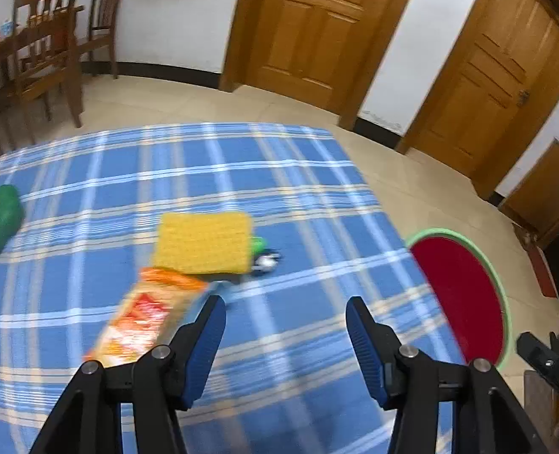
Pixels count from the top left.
Out of point (427, 157) and point (127, 287), which is closer in? Tell me briefly.
Of point (427, 157) and point (127, 287), the lower depth value goes to point (127, 287).
Out of point (341, 322) and point (196, 191), which is closer in? Tell me briefly.
Of point (341, 322) and point (196, 191), the lower depth value goes to point (341, 322).
Out of point (155, 127) and point (208, 269), which is closer in? Tell me briefly.
Of point (155, 127) and point (208, 269), the lower depth value goes to point (208, 269).
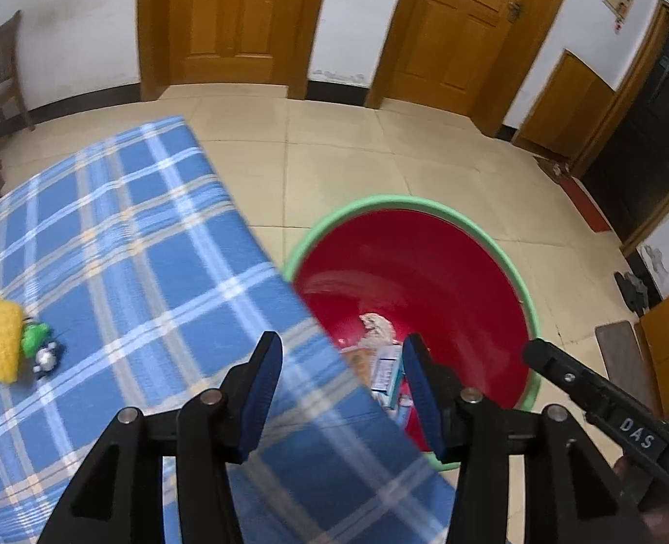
Out of point (119, 422) and point (411, 347), which is closer in? Tell me briefly.
Of point (119, 422) and point (411, 347), the lower depth value goes to point (119, 422).
Out of point (514, 29) and point (279, 218), which is closer in? Tell me briefly.
Of point (514, 29) and point (279, 218), the lower depth value goes to point (279, 218).
Out of point (161, 308) and point (268, 492), which is closer in? Tell me briefly.
Of point (161, 308) and point (268, 492), the lower depth value goes to point (268, 492).
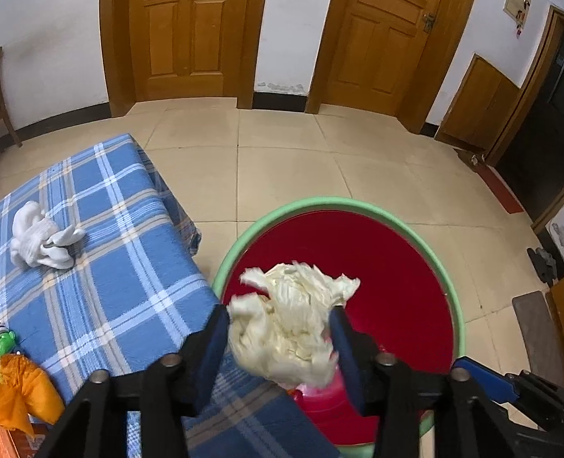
Out of point (371, 325) and point (242, 29), which is closer in? Tell me briefly.
Of point (371, 325) and point (242, 29), the lower depth value goes to point (371, 325).
Out of point (435, 237) and point (265, 51), which is closer in? Tell me briefly.
Of point (435, 237) and point (265, 51), the lower depth value goes to point (435, 237).
Out of point (171, 57) and point (453, 253), which is closer in? Tell me briefly.
Of point (171, 57) and point (453, 253), the lower depth value goes to point (453, 253).
